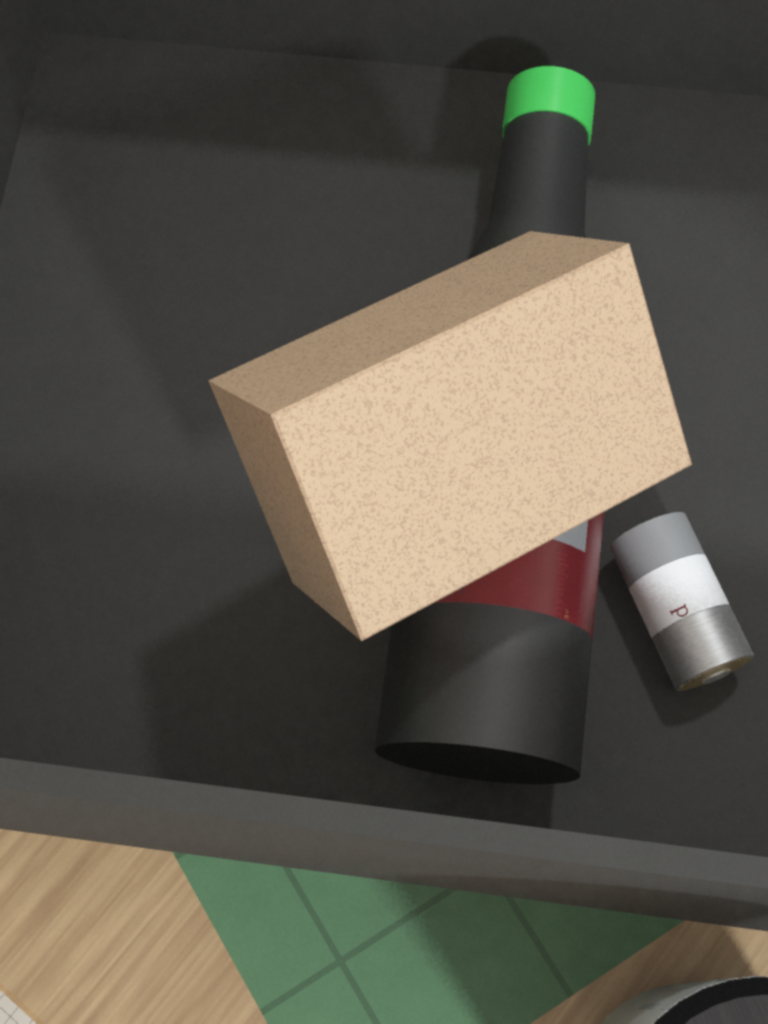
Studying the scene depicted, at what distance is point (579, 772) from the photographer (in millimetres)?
405

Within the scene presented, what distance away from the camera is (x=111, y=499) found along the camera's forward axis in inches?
18.76

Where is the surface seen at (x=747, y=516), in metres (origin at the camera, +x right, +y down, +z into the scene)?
(0.119, 0.001, 0.467)

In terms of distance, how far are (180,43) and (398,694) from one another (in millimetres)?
276

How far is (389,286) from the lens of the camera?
49.9 cm

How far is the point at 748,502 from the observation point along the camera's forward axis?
46.8 cm

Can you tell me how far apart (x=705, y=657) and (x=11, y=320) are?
0.864 ft

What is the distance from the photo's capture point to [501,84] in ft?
1.723

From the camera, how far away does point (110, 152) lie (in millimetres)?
521

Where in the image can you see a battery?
[681, 601]

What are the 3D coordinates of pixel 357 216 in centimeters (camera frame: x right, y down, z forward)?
(-0.9, -10.6, 50.9)

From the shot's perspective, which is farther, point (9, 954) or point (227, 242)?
point (227, 242)

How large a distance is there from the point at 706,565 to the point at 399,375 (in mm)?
148

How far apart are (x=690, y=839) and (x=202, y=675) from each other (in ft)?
0.526

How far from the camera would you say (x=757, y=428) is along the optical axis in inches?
18.77

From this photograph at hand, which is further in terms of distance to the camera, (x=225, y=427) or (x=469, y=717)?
(x=225, y=427)

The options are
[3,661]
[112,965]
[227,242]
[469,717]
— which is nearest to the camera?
[469,717]

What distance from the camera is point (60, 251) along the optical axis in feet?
1.668
